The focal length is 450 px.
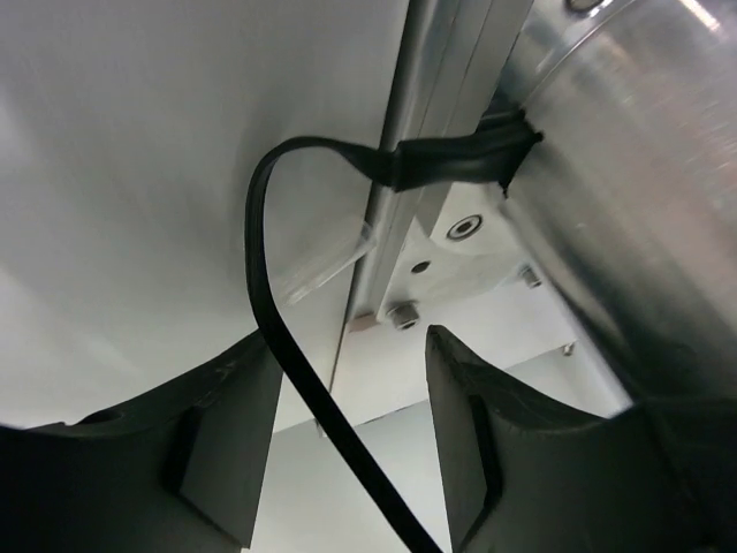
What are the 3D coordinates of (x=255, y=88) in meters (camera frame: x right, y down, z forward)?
(-0.020, -0.034, 0.078)

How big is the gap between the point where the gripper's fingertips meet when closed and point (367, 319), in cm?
3.5

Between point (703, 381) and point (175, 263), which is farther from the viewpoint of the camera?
point (175, 263)

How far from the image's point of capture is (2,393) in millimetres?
132

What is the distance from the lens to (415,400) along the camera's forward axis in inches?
15.56

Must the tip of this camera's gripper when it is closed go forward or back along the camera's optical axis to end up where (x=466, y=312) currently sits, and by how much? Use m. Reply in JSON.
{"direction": "forward", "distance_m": 0.084}

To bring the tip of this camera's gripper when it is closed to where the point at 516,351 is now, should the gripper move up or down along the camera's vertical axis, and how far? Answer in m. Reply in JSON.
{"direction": "down", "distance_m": 0.043}

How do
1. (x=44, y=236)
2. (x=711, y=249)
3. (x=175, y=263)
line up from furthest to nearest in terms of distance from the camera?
(x=175, y=263) > (x=44, y=236) > (x=711, y=249)

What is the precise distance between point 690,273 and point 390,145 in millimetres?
66

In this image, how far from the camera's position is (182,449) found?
0.068 metres

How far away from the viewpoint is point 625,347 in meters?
0.076

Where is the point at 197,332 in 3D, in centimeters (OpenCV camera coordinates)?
(-5.7, 1.6, 14.7)

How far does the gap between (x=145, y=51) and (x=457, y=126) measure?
0.195 feet

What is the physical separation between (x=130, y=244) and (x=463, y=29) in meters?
0.081

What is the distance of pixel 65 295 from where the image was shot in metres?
0.105

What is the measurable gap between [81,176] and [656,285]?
0.098 m

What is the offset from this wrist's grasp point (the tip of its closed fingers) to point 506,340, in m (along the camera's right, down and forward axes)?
(0.105, 0.026, 0.181)

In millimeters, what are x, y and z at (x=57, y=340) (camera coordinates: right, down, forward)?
(-84, 16, 119)

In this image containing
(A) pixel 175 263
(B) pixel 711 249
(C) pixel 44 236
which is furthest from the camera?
(A) pixel 175 263

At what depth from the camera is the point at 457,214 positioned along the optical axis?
0.375 ft

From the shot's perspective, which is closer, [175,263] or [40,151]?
[40,151]

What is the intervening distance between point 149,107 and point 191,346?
9.8 cm

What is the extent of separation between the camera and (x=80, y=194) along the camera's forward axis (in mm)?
83

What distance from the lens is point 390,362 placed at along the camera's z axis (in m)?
0.260

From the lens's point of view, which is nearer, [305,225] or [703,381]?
[703,381]

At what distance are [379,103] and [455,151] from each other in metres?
0.022

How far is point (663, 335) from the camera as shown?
0.225 feet
